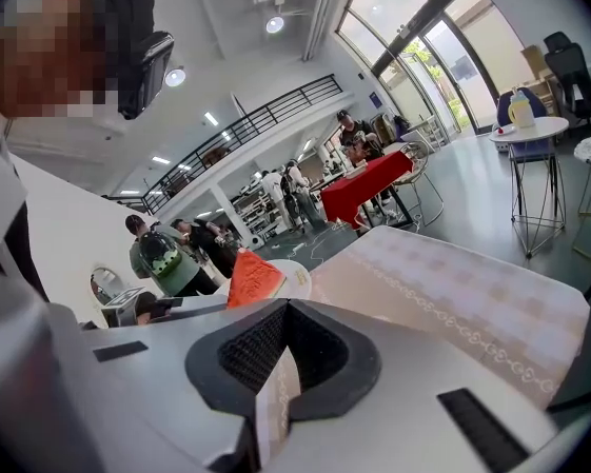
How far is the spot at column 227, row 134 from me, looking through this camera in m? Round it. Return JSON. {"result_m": 4.1}
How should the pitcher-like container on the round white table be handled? Grasp it firmly and keep it upright.
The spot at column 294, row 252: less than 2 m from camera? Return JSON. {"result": false}
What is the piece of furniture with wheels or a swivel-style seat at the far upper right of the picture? It is a black office chair.
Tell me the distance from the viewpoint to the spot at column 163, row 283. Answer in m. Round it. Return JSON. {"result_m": 1.3}
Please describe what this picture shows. A gripper's view shows a bright, high-ceilinged indoor workspace with several people, tables and chairs, and an upper level with a black railing.
